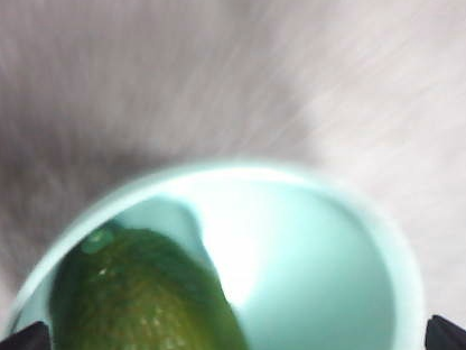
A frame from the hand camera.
(1) How far should you strafe to line up with the avocado at (x=150, y=349)? I need it in inches. Just the number. Positive means right.
Solution: -1.0
(2) left or right to line up w/ the bowl at (x=317, y=270)?
Solution: right
(3) Is the gripper going to be short of the bowl at (x=317, y=270) even after moving 4.8 inches in the direction it points?
Solution: No.
(4) How far ahead of the fingertips is the avocado at (x=150, y=349), measured along the gripper's pointing direction? I need it in inches. Just the number.
Solution: 0.4
(5) To center the gripper's aim on the avocado at (x=150, y=349), which vertical direction in the camera picture?
Solution: down
